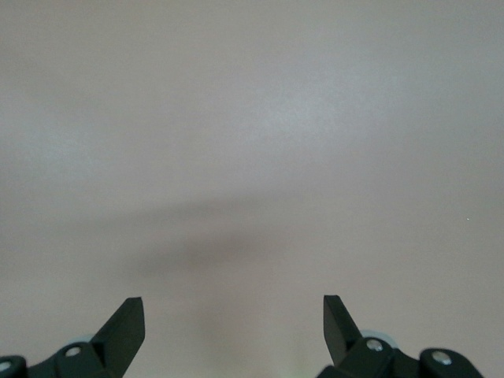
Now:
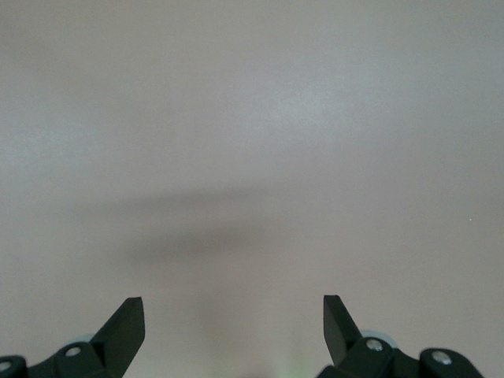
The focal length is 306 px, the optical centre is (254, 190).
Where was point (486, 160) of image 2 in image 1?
[479, 158]
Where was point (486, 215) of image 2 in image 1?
[483, 214]
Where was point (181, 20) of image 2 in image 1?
[168, 33]
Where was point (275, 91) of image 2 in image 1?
[264, 99]
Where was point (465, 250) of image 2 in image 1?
[464, 250]
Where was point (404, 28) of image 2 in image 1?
[390, 31]
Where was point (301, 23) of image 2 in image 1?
[287, 31]
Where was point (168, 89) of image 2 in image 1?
[159, 102]
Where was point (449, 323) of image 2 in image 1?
[452, 324]
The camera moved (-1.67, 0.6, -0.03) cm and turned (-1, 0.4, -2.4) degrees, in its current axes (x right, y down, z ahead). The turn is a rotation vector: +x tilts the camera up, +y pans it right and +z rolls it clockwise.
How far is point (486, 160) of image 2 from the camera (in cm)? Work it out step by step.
In image 1: (479, 158)
Lens distortion: small
Corrected for the turn = (479, 158) rotated by (1, -0.4, 2.4) degrees = (477, 162)
Parallax in x = 477 − 486 = -9 px, too small to triangulate
Depth by eye ≈ 59.4 cm
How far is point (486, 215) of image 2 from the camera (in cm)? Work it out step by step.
In image 1: (483, 214)
Lens distortion: small
Corrected for the turn = (483, 214) rotated by (1, -0.4, 2.4) degrees = (478, 218)
Parallax in x = 478 − 486 = -8 px, too small to triangulate
Depth by eye ≈ 61.2 cm
